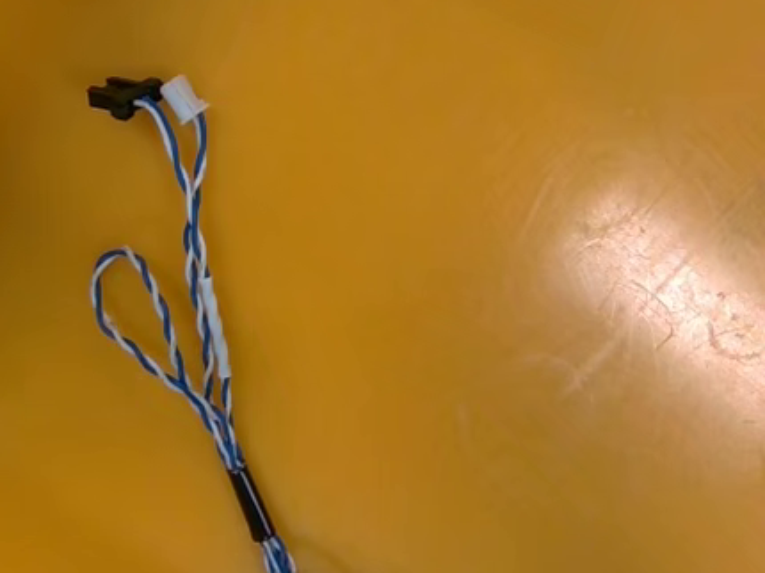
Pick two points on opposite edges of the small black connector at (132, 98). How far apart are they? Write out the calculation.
Physical size ≈ 1.3 cm
Opposite edges: (89, 98), (161, 98)
Size in the image = 161 − 89 = 72 px
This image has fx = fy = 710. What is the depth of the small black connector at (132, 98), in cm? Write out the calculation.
Distance from the camera = focal length × physical size / size in the image = 710 × 1.3 / 72 = 12.8 cm
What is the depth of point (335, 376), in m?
0.16
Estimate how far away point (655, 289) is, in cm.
15.9
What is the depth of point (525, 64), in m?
0.14
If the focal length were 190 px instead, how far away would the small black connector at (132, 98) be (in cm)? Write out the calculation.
Distance from the camera = focal length × physical size / size in the image = 190 × 1.3 / 72 = 3.4 cm
